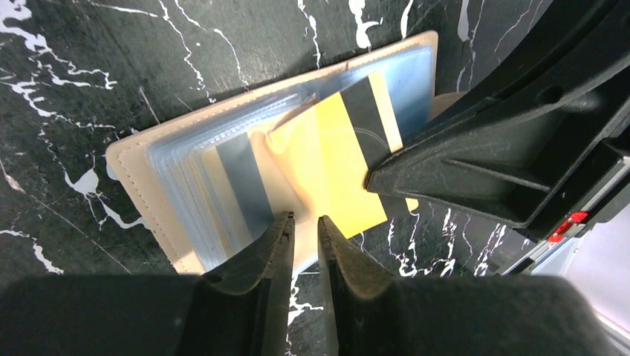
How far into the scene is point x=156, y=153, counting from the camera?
Point x=156, y=153 sits about 12.0 cm away.
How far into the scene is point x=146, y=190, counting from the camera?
Point x=146, y=190 sits about 12.4 cm away.
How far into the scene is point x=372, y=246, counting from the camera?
Point x=372, y=246 sits about 23.3 cm away.
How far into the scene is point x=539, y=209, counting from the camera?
Point x=539, y=209 sits about 14.9 cm away.
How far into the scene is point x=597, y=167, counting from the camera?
Point x=597, y=167 sits about 12.8 cm away.
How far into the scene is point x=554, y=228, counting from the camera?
Point x=554, y=228 sits about 14.5 cm away.
